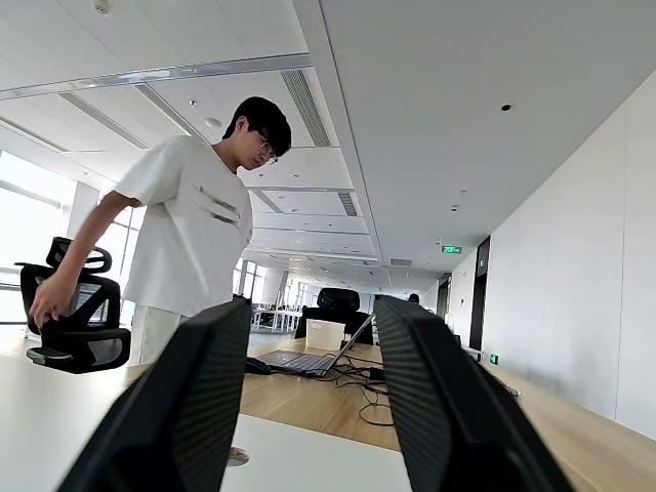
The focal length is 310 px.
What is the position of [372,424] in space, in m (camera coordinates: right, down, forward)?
(0.083, 0.279, 0.552)

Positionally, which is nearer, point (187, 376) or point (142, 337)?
point (187, 376)

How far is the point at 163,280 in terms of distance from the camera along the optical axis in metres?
0.914

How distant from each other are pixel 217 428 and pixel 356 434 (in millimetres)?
491

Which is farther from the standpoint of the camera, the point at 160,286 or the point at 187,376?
the point at 160,286

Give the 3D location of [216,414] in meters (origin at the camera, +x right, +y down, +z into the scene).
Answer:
(-0.025, 0.034, 0.072)

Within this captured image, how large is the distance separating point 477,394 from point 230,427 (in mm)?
60

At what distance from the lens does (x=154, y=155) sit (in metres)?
0.906

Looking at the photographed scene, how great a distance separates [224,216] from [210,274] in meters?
0.190

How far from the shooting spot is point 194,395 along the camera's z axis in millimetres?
63

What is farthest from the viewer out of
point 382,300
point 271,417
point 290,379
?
point 290,379

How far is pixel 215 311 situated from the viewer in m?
0.086

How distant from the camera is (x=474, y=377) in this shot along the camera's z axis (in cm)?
6.3

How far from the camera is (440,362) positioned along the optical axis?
6.5 cm

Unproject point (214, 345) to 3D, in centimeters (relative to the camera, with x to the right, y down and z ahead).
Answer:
(-2.6, 1.8, 7.2)

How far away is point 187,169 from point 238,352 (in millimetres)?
981

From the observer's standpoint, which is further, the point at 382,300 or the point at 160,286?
the point at 160,286

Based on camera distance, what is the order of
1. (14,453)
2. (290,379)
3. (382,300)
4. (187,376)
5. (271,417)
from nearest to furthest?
(187,376)
(382,300)
(14,453)
(271,417)
(290,379)

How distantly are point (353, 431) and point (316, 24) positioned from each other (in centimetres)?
154.4

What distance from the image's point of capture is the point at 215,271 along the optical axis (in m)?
0.986

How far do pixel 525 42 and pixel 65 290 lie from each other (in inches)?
73.62

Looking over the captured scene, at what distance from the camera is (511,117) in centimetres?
171.7

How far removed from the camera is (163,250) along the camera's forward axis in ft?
3.008
